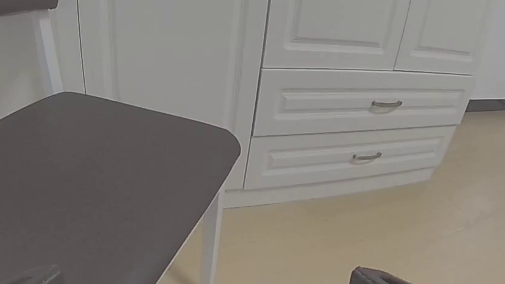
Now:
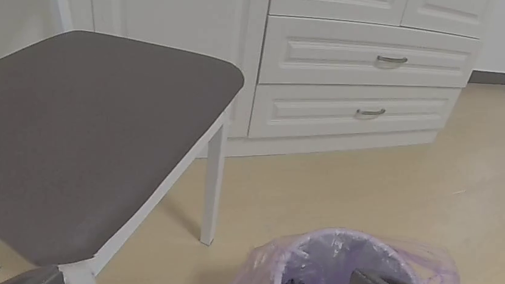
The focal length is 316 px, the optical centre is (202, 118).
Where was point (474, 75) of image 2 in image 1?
[468, 107]
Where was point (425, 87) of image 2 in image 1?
[420, 128]
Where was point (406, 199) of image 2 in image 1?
[406, 243]
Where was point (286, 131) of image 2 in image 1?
[282, 181]
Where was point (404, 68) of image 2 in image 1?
[398, 111]
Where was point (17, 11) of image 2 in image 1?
[6, 68]
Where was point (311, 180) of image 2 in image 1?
[309, 230]
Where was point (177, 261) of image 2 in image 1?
out of view
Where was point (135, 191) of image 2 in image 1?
out of view
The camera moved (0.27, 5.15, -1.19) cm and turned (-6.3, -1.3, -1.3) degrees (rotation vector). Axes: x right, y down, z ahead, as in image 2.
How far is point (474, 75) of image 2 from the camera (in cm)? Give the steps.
Same point in image 1: (468, 107)
Lens distortion: too large to triangulate
Estimated depth ≈ 162.8 cm
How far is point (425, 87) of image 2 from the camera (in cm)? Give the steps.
Same point in image 1: (420, 128)
Lens distortion: too large to triangulate
Estimated depth ≈ 90.4 cm
